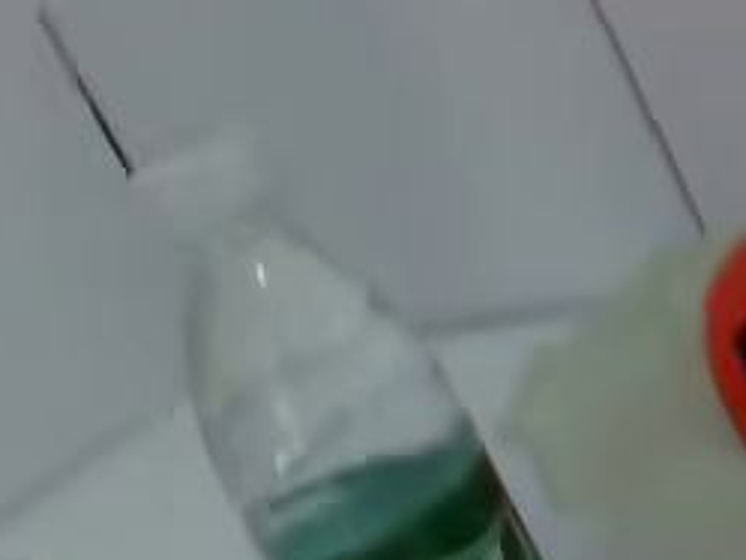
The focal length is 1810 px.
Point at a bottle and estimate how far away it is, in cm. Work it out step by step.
Location: (349, 453)
Edges: (255, 543), (471, 426)
Apparent size = sqrt((471 - 255)^2 + (543 - 426)^2) = 246 px
Real size: about 5.7 cm
Depth = focal length * real size / apparent size = 1810 * 5.7 / 246 = 41.9 cm
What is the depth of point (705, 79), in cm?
70.2
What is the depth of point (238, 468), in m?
0.426
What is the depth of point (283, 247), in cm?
42.5
